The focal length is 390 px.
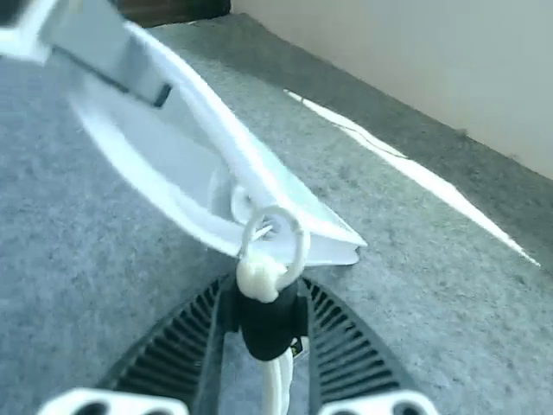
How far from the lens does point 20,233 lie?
0.944 feet

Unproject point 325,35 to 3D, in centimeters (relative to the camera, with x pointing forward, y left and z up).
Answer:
(54.8, -5.5, 24.1)

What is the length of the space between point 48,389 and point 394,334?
208 mm

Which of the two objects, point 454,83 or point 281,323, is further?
point 454,83

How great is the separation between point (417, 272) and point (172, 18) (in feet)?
1.78

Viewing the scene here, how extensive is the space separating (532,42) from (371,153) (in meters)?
0.18

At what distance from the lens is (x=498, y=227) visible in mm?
348

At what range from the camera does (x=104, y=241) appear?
29.0cm

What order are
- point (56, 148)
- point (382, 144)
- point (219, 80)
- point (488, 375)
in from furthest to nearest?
1. point (219, 80)
2. point (382, 144)
3. point (56, 148)
4. point (488, 375)

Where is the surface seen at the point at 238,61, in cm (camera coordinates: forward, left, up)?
(52.2, 6.3, 19.5)

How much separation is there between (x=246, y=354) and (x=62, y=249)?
15.5cm

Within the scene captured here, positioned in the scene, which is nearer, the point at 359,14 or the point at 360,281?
the point at 360,281

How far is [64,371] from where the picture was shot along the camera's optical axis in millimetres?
220

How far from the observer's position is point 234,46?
0.56m

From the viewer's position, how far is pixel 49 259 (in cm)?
27.4

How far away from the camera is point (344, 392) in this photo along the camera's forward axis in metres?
0.08

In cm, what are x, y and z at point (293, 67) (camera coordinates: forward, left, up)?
(53.0, -1.0, 19.1)

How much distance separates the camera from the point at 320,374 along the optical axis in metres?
0.09

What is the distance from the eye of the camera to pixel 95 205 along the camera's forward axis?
0.32 m

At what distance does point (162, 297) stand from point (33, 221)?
4.92 inches

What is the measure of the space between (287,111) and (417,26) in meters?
0.17

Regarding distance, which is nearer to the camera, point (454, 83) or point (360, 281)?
point (360, 281)

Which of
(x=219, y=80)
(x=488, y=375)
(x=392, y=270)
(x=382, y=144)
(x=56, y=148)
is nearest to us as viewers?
(x=488, y=375)
